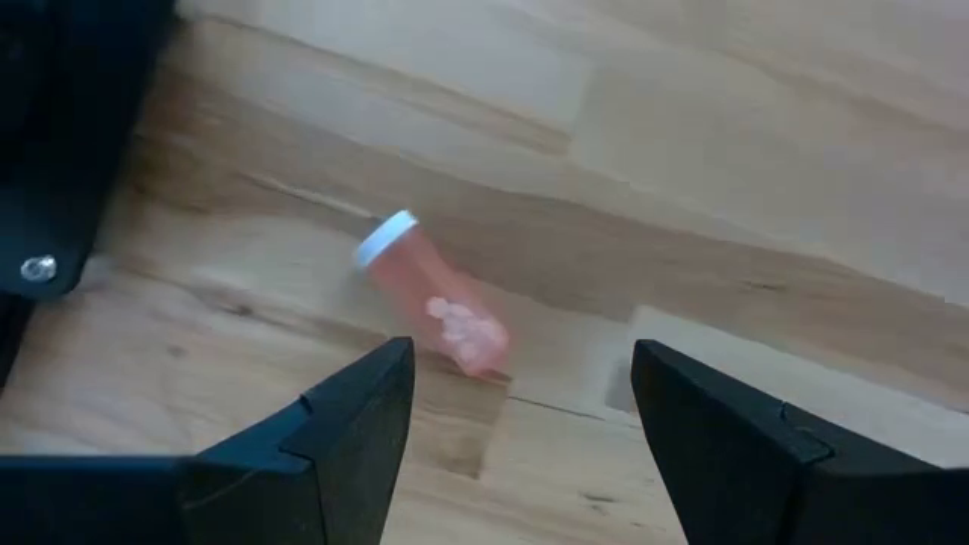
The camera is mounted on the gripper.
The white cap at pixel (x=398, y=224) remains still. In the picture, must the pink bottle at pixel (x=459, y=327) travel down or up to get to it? up
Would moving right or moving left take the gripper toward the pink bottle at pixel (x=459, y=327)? left
